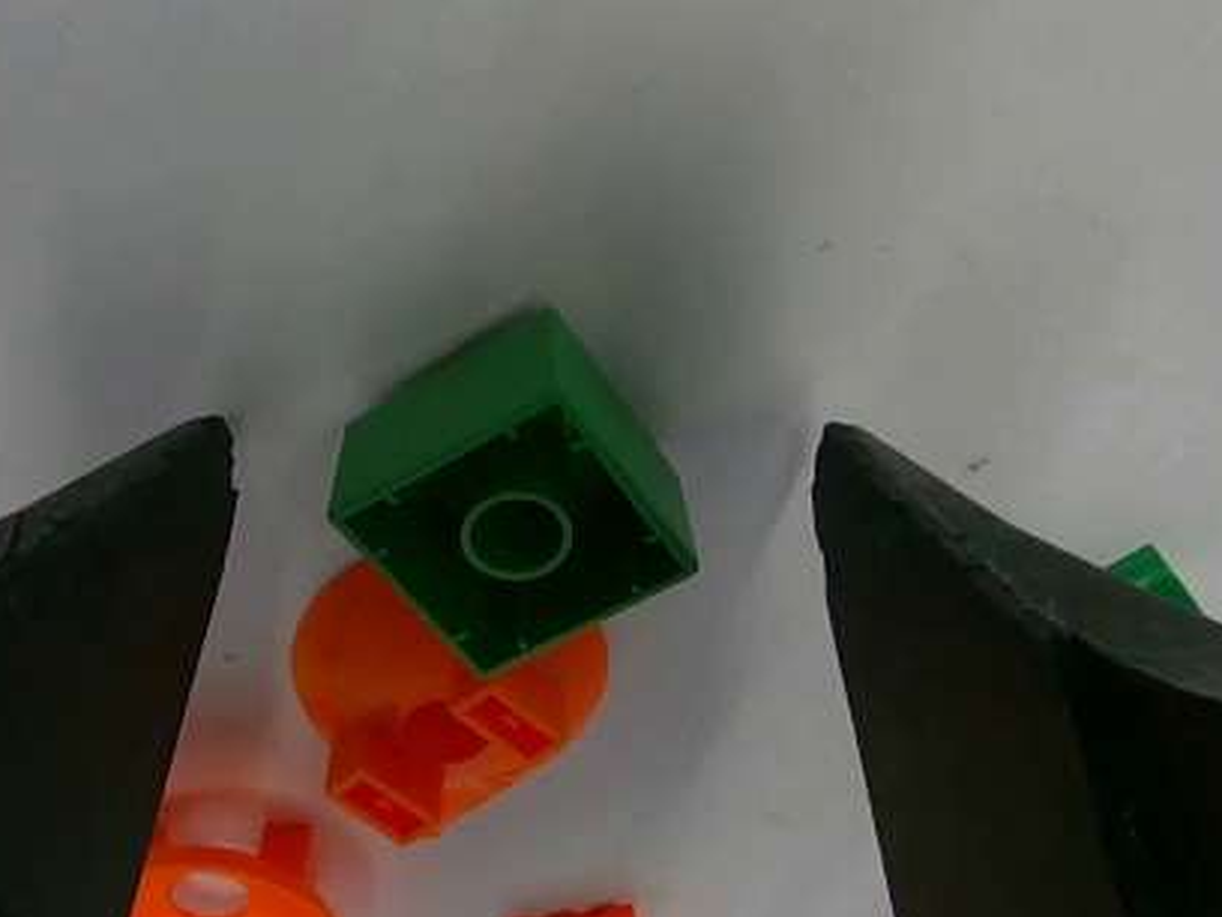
**What width must the gripper clear to close on the green lego brick at (513, 495) in centimetres?**
Looks like 3.5 centimetres.

**The green lego brick at (513, 495) — depth in centimetres?**
The camera is 13.5 centimetres from the green lego brick at (513, 495).

